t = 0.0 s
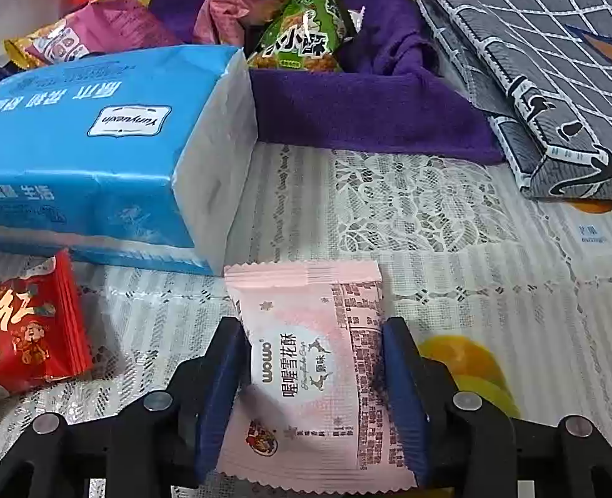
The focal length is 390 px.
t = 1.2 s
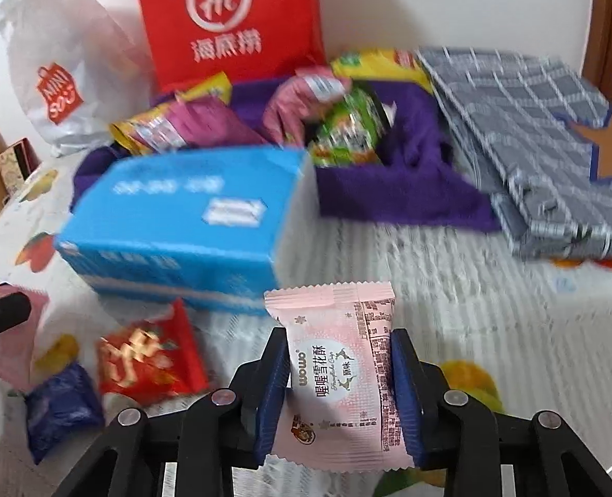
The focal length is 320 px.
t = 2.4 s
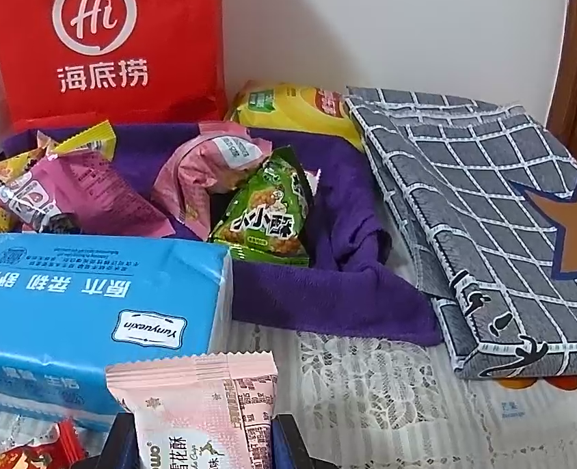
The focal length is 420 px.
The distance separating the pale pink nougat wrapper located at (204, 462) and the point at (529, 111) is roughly 622 millimetres.
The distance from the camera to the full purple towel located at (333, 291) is 222 millimetres.
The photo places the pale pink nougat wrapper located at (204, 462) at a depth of 94 millimetres.
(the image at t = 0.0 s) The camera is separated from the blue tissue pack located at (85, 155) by 103 millimetres.
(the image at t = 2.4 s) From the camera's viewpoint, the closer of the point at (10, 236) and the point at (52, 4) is the point at (10, 236).
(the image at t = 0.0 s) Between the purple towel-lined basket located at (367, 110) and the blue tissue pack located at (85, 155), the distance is 122 millimetres.
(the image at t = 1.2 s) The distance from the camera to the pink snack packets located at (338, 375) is 102 millimetres.
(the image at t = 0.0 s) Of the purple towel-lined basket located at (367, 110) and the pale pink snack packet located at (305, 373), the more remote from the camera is the purple towel-lined basket.
